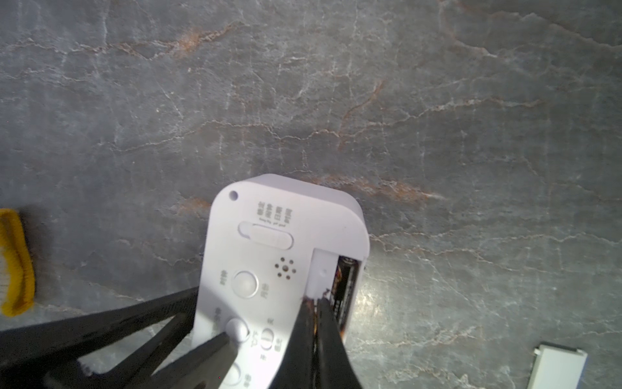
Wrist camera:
Seen from the wrist camera, should the robot steer its gripper left or right to retreat from the thin white cover strip at (558,366)?

left

If the thin white cover strip at (558,366) should be pushed toward the black-and-gold battery at (345,286), do the fingers go on its left or right side in the camera image?

right

